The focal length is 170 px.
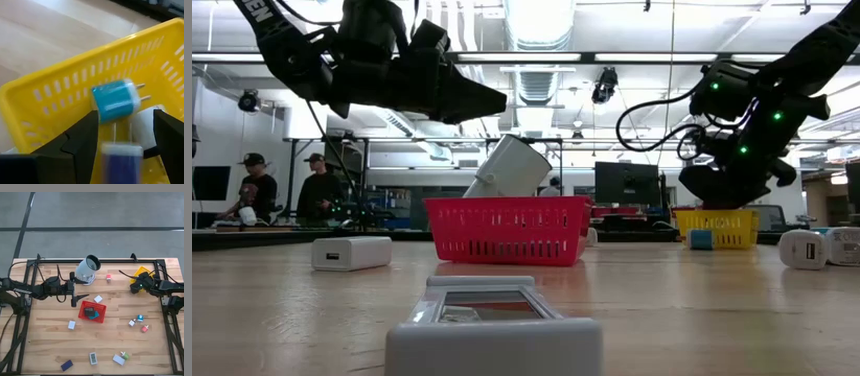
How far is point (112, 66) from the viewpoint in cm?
13.8

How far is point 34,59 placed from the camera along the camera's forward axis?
0.179 meters

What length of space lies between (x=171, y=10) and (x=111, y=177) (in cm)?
19.8

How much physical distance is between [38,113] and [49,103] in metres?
0.011

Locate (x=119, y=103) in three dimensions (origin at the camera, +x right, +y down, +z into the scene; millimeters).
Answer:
(22, 9, 132)

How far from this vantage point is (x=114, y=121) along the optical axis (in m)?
0.155

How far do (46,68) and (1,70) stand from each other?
86 millimetres

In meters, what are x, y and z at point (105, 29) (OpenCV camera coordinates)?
(0.016, -0.075, 0.203)

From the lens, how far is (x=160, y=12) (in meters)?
0.203

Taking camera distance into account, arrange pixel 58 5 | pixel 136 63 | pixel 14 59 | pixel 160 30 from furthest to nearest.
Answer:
pixel 58 5 > pixel 14 59 > pixel 136 63 > pixel 160 30

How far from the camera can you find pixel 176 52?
0.151 metres

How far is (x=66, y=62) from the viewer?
11.1cm

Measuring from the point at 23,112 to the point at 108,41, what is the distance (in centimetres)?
12.4

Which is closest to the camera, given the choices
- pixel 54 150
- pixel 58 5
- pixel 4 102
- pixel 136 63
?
pixel 54 150

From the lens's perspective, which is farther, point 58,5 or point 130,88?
point 58,5

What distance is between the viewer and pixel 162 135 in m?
0.086

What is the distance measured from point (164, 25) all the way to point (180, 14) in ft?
0.312

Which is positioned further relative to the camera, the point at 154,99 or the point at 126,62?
the point at 154,99

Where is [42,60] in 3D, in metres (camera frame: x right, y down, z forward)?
(-0.049, -0.032, 0.179)

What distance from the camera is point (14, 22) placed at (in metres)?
0.195

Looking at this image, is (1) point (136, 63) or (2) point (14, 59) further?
(2) point (14, 59)

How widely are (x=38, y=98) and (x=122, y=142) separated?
8.2 cm

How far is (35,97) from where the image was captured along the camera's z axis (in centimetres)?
11.6
